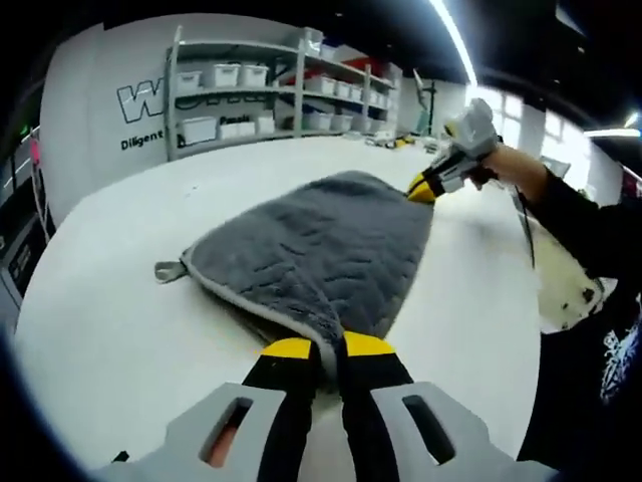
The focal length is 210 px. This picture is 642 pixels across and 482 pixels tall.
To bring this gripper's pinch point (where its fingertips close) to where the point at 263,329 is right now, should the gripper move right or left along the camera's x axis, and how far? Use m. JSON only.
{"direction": "left", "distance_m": 0.037}

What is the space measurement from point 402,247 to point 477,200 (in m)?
0.395

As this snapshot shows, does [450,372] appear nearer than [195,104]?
Yes

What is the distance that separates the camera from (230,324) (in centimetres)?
13.8

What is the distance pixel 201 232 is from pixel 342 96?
3189mm

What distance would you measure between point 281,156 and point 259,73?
69.82 inches

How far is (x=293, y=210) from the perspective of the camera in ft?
0.733

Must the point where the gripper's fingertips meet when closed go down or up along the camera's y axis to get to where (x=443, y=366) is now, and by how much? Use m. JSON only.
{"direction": "down", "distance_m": 0.036}

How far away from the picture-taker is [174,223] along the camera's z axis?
261 mm

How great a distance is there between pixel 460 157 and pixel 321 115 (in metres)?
2.829

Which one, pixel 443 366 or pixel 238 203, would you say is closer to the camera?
pixel 443 366

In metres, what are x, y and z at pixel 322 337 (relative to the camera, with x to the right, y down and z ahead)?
(-0.001, 0.049, 0.099)

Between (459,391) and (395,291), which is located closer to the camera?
(459,391)

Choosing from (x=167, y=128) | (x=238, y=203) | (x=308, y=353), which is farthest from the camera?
(x=167, y=128)

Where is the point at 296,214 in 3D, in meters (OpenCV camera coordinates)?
(-0.029, -0.027, 0.220)

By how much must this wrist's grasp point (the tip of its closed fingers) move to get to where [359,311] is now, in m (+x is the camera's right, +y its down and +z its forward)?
(0.026, -0.002, 0.014)

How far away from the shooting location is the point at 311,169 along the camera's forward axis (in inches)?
20.41

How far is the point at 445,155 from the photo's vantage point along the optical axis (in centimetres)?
29.0

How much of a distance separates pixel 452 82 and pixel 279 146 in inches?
209.92

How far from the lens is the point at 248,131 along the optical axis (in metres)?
2.089

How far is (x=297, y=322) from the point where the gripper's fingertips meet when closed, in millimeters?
20

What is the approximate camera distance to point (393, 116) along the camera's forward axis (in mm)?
4013

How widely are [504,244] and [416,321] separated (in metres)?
0.249

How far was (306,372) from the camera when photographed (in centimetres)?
7.4

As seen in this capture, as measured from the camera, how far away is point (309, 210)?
22.6 cm

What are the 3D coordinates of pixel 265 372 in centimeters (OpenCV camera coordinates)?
(-2.4, 5.2, 7.1)

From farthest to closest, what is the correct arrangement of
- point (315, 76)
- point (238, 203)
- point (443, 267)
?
point (315, 76) > point (238, 203) > point (443, 267)
